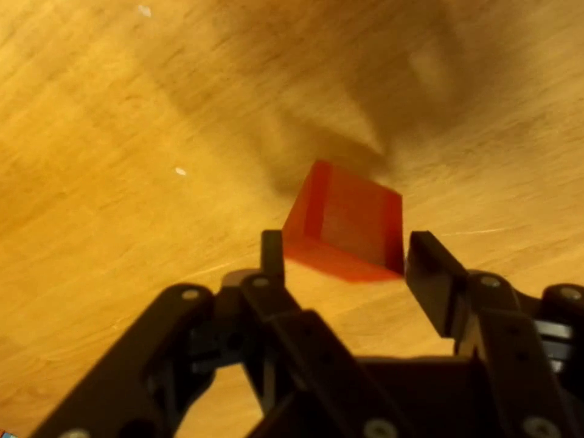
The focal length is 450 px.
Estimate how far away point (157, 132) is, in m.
0.204
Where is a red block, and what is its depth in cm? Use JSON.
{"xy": [342, 232], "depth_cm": 16.7}
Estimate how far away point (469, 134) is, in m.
0.193
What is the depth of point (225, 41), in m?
0.175
